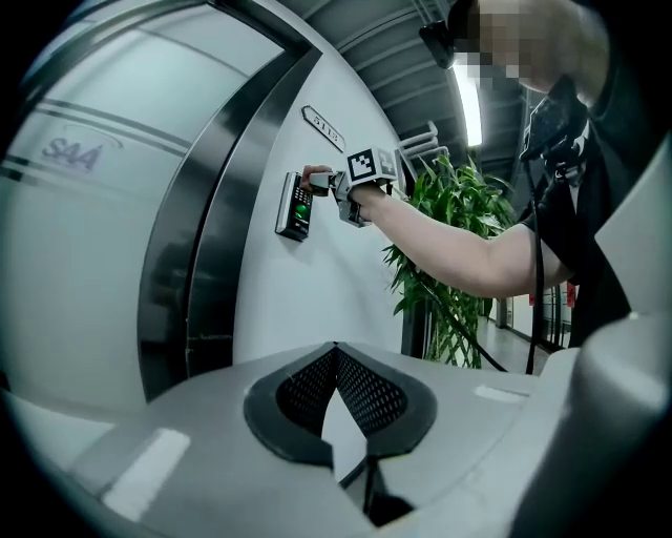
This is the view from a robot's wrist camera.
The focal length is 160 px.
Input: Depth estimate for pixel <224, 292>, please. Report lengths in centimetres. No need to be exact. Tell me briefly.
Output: Estimated at 24 centimetres.
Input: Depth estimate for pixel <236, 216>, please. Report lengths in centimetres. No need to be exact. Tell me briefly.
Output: Estimated at 27 centimetres.
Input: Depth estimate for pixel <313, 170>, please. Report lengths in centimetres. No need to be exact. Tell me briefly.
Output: Estimated at 36 centimetres.
